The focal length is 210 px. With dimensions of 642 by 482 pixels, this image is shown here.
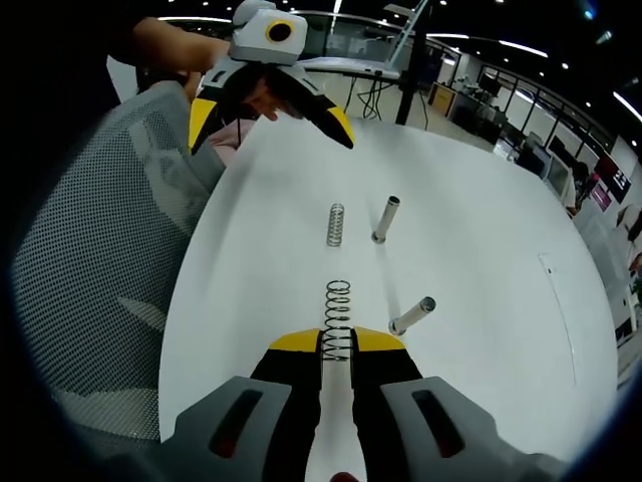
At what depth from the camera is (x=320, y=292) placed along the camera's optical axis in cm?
19.2

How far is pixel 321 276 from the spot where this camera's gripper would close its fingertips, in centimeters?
8.3

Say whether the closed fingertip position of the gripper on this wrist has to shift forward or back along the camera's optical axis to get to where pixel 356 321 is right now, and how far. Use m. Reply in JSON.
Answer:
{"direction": "forward", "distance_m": 0.052}

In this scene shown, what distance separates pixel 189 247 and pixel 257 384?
0.662ft

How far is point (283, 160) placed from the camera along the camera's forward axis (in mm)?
332

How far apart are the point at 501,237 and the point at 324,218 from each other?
31.0cm

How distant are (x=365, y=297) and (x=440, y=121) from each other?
482.0 cm

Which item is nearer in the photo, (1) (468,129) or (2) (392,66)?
(2) (392,66)

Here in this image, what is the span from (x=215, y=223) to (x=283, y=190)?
102 millimetres

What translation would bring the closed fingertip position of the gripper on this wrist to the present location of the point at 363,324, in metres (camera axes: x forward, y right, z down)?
(0.051, 0.026, 0.016)

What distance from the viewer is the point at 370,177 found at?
12.95 inches

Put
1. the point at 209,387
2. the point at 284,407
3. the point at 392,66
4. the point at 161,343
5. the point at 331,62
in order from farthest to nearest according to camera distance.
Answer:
1. the point at 331,62
2. the point at 392,66
3. the point at 161,343
4. the point at 209,387
5. the point at 284,407

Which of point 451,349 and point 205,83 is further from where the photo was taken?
point 451,349

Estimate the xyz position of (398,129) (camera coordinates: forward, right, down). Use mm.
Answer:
(522, 195, -305)

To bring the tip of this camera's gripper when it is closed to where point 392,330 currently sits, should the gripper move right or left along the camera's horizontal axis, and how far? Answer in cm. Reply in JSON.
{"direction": "right", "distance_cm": 5.3}

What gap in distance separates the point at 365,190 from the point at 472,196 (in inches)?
9.50

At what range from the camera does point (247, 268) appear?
0.198 meters

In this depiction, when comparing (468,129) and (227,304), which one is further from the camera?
(468,129)

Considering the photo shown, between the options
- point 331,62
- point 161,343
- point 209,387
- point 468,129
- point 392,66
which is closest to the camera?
point 209,387

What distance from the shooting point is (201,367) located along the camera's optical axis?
12.9 cm

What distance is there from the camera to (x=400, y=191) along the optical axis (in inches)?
12.39

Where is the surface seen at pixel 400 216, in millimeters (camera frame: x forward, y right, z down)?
(276, 97, -28)

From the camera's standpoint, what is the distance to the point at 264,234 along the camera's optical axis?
228mm

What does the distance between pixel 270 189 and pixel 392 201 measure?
0.166 meters

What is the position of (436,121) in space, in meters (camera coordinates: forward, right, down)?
(3.457, 2.183, -2.363)

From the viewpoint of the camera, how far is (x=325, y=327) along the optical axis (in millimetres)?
171

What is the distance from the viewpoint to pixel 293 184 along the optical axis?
0.958ft
